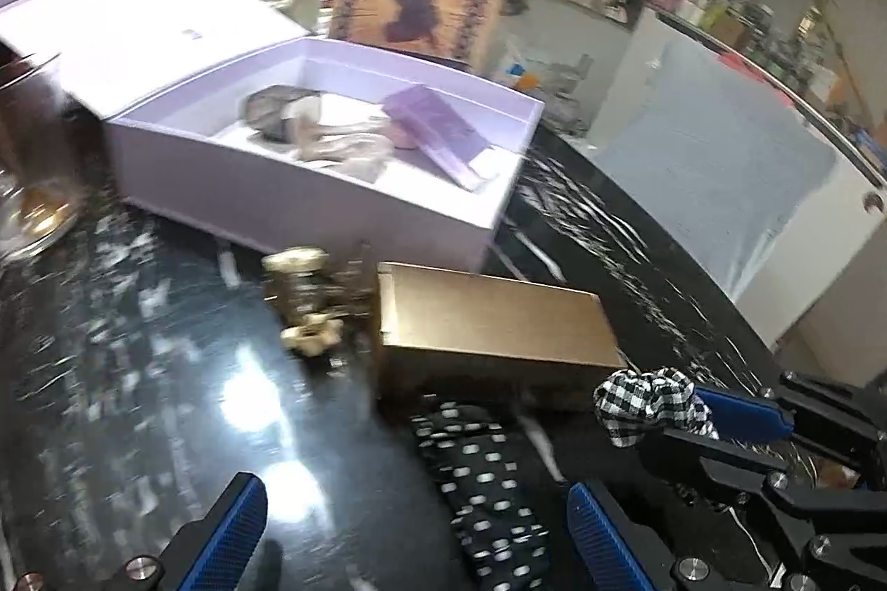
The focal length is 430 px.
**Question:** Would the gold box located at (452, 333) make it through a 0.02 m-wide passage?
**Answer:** No

